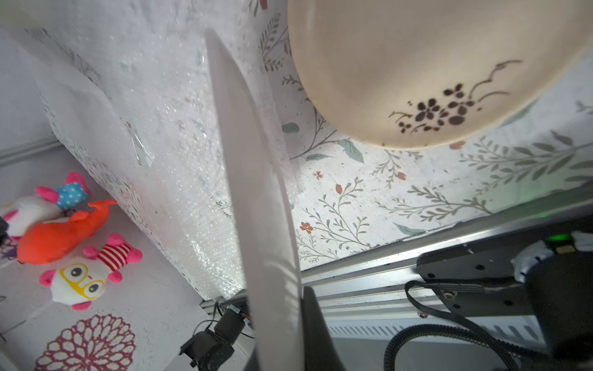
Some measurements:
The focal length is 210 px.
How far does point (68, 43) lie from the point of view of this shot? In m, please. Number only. 0.347
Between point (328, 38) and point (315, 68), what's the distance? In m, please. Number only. 0.020
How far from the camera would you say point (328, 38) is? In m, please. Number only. 0.150
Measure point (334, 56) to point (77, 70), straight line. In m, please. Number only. 0.491
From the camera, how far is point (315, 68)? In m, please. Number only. 0.159
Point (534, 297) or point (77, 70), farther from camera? point (77, 70)
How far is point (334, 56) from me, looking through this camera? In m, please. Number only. 0.154
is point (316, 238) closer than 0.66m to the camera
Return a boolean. true
